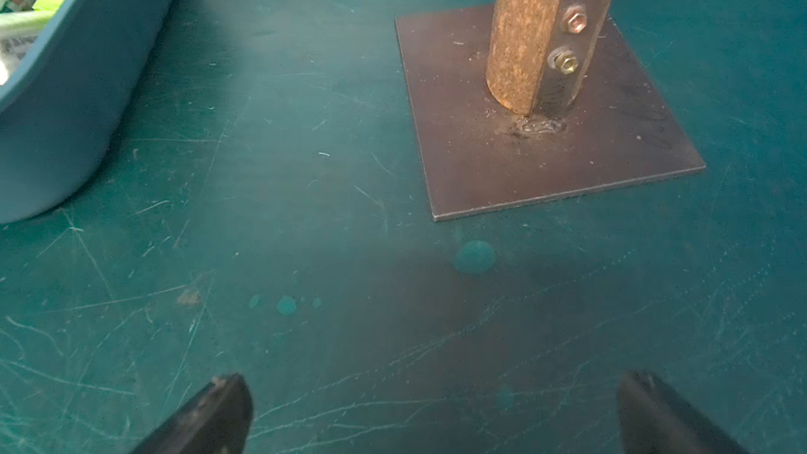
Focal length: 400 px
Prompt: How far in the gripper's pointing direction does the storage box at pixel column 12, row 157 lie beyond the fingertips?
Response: around 10cm

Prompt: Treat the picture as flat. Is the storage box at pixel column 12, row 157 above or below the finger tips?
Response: above

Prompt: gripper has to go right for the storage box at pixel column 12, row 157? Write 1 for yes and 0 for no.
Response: 0

